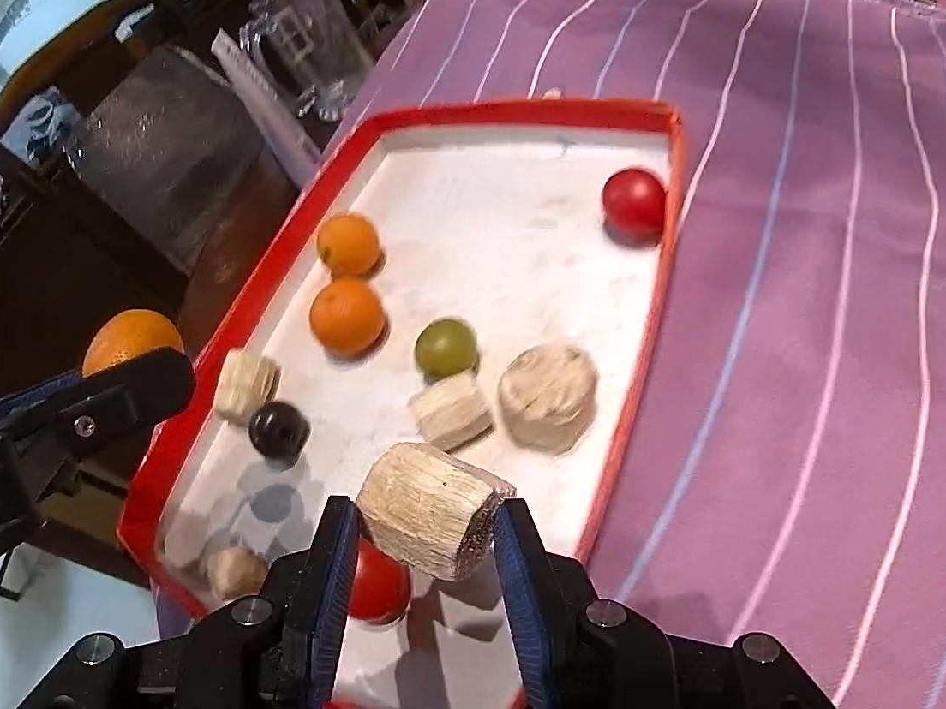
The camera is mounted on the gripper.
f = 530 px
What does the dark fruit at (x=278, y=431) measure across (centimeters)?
2.7
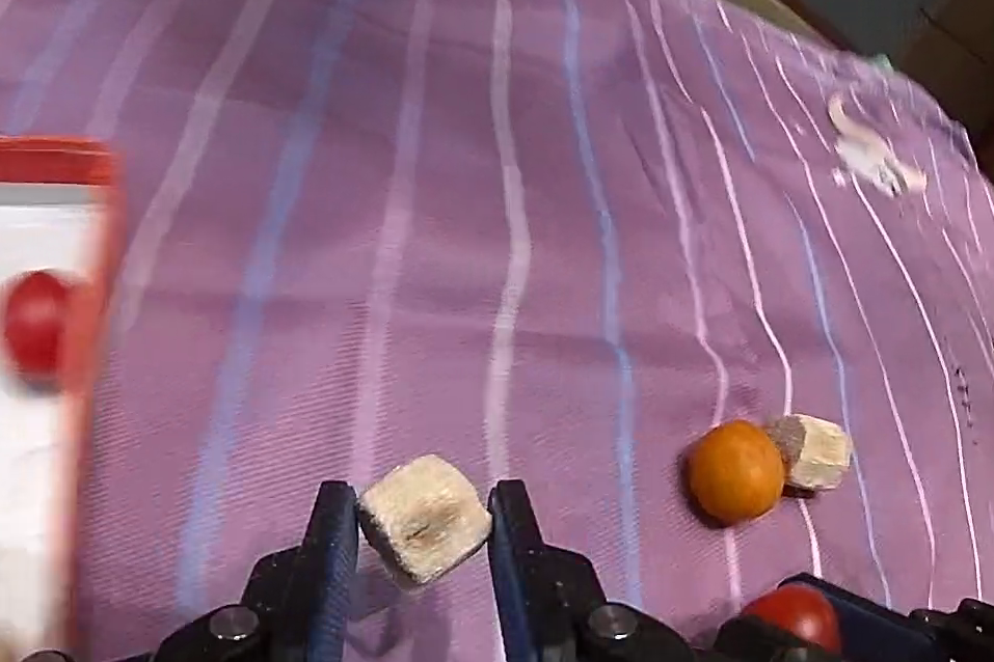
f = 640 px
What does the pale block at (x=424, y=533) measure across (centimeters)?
2.1
